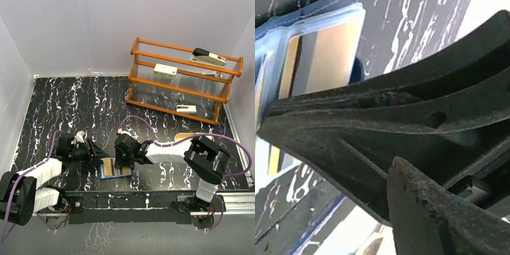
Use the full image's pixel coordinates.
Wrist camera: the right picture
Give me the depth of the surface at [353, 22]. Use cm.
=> approx. 23.0 cm
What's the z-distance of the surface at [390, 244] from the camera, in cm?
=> approx. 105.1 cm
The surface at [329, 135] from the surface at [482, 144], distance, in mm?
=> approx. 63 mm
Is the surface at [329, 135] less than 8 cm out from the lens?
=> no
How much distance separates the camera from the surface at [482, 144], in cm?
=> approx. 17.7 cm
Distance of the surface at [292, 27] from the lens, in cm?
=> approx. 18.3 cm
